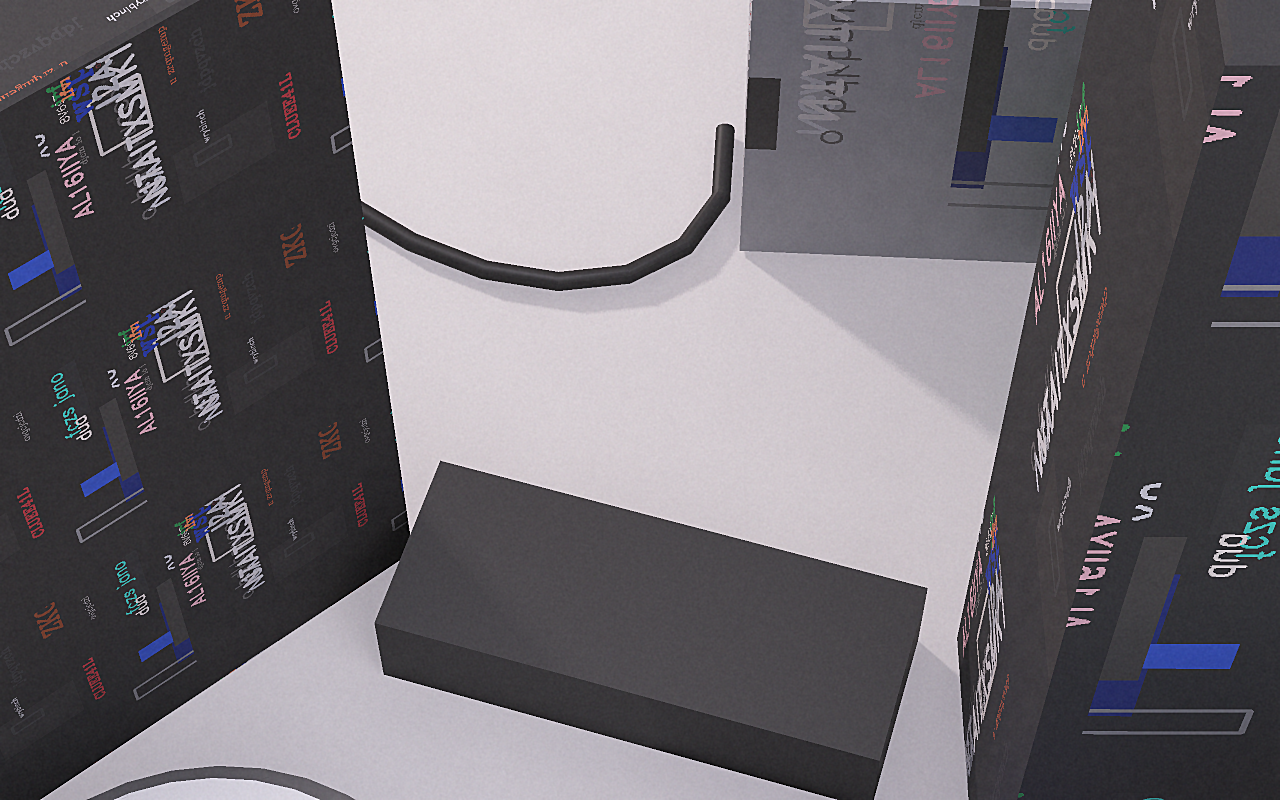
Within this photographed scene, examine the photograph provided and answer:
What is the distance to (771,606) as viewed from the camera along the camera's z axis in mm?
456

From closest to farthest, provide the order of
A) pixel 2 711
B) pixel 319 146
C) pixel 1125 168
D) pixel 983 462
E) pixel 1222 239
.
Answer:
pixel 1222 239
pixel 1125 168
pixel 319 146
pixel 2 711
pixel 983 462

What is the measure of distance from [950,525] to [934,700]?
0.119 feet

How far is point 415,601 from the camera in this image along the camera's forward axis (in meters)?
0.46

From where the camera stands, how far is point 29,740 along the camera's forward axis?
440mm

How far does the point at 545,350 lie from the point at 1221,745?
0.17 metres

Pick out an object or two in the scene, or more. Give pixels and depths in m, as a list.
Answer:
- block (652,632): 0.453 m

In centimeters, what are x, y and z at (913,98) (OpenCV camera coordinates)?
(5.0, -5.5, 47.9)

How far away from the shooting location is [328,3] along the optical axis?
35.7 centimetres

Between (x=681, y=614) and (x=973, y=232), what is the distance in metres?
0.11

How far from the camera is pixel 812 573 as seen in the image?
459 millimetres

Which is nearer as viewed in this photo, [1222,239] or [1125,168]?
[1222,239]

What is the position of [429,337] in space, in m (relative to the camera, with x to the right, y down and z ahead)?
(-0.041, -0.012, 0.510)

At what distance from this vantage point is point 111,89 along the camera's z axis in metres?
0.34

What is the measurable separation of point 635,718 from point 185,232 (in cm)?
13.0

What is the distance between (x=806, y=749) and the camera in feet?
1.46

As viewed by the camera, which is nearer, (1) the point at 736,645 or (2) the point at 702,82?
(1) the point at 736,645

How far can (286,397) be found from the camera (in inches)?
16.49
